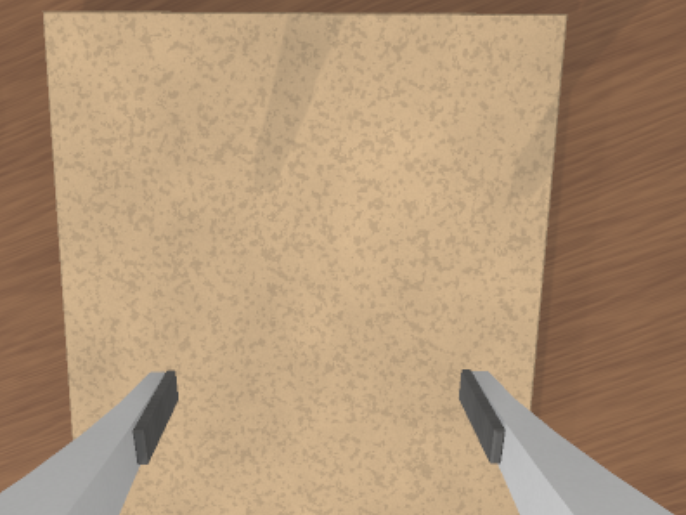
How far apart, point to point, are the spot at (155, 167) and the box at pixel (305, 271)?
A: 16.5 centimetres B: 6.0 centimetres C: 10.0 centimetres D: 27.4 centimetres
=> B
What is the true 3D distance from the spot at (402, 385) to the spot at (407, 151)?
A: 7.9 centimetres B: 5.3 centimetres
=> A
How far away does the box at pixel (305, 271) sit from the point where this was shot?
A: 16.8 centimetres B: 27.7 centimetres
=> A
how far apart the spot at (163, 292) and the spot at (432, 365)
A: 9.6 centimetres B: 3.9 centimetres C: 6.1 centimetres
=> A
